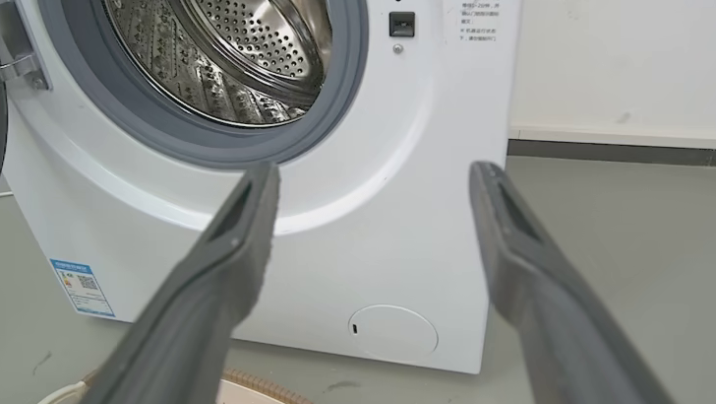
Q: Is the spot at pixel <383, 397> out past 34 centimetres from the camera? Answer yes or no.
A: Yes
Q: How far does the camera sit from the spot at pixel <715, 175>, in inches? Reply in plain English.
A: The spot at pixel <715, 175> is at a depth of 40.1 inches.
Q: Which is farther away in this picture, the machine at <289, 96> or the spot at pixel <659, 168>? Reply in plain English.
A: Of the machine at <289, 96> and the spot at pixel <659, 168>, the more distant from the viewpoint is the spot at pixel <659, 168>.
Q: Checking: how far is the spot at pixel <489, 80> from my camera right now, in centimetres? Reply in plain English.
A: The spot at pixel <489, 80> appears at a camera distance of 40.7 centimetres.
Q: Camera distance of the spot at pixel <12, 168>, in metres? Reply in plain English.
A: The depth of the spot at pixel <12, 168> is 0.606 metres.
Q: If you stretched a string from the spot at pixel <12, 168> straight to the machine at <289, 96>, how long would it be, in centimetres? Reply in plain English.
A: Taking depth into account, the spot at pixel <12, 168> and the machine at <289, 96> are 42.5 centimetres apart.
